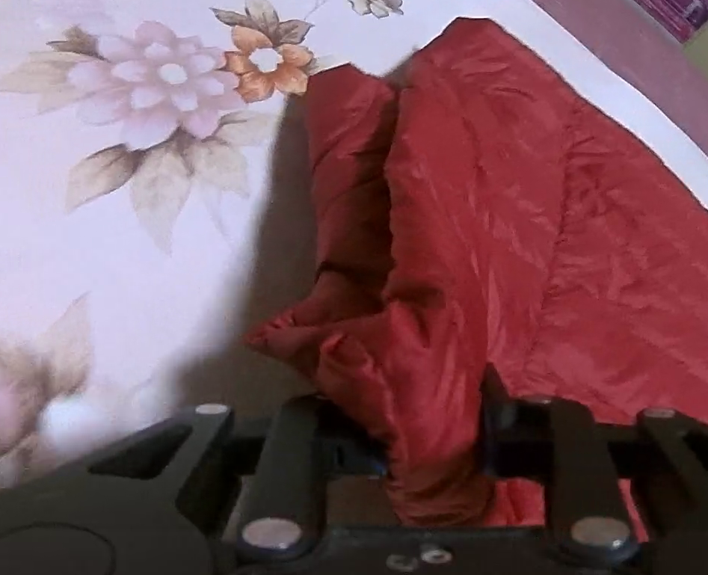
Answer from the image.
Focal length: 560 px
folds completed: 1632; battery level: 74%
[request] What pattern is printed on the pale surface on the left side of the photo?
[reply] It has a pattern of pink and orange flowers with brownish leaves.
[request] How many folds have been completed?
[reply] 1632 folds
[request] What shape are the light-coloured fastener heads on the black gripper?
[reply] The fastener heads are round.
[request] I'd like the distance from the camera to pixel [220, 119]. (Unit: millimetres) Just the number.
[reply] 233
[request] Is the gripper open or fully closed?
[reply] The gripper is partly open, with red fabric between its jaws.
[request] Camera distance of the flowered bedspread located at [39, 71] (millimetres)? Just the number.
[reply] 199
